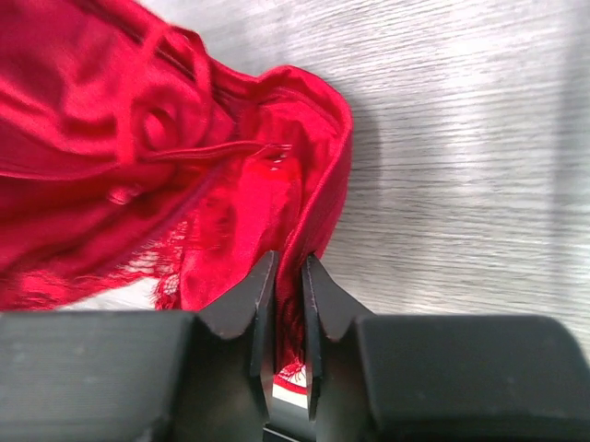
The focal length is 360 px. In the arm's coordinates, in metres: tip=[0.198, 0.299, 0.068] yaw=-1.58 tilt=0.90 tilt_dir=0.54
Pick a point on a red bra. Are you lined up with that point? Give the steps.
Red bra: pixel (154, 161)
Where the gripper would land, going straight down: (345, 242)
Error right in the image ~ -0.075 m
Error up in the image ~ 0.042 m
Image right, in the arm's axes = (cos(yaw), sin(yaw)) = (cos(-1.58), sin(-1.58)) = (-0.009, -1.000)
Image up, in the arm's axes = (-sin(yaw), cos(yaw)) = (1.000, -0.009)
Move = error right * image right + error up * image up = -0.075 * (-0.009, -1.000) + 0.042 * (1.000, -0.009) = (0.043, 0.075) m
Target = tip + move = (0.198, 0.299) + (0.043, 0.075) = (0.241, 0.374) m
Distance to move = sqrt(0.043**2 + 0.075**2) = 0.086 m
Lined up (within 0.02 m)? 0.086 >= 0.02, so no
